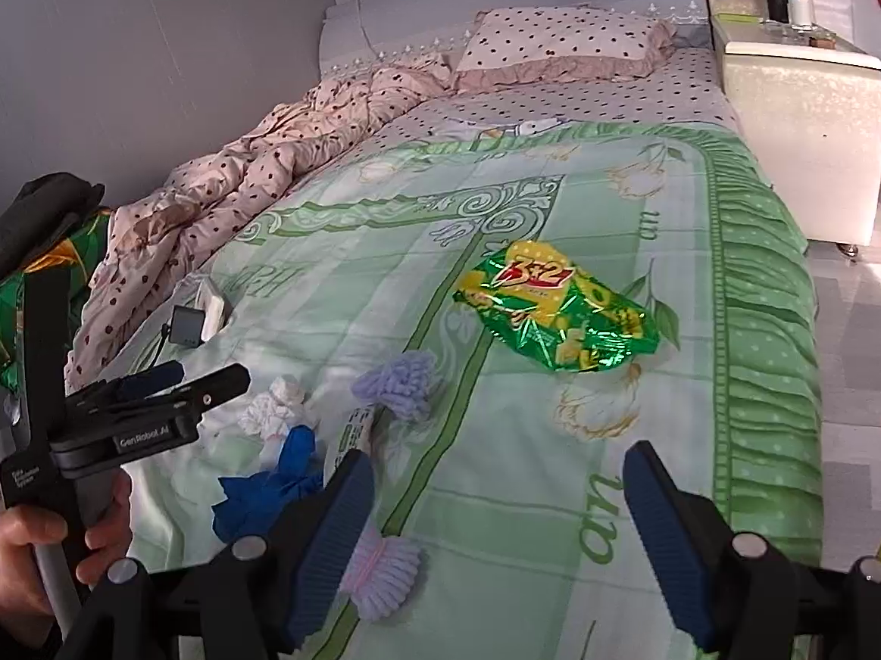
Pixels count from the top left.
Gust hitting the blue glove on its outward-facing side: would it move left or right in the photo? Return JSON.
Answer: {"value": "right"}
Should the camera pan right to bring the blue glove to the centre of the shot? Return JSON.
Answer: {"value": "no"}
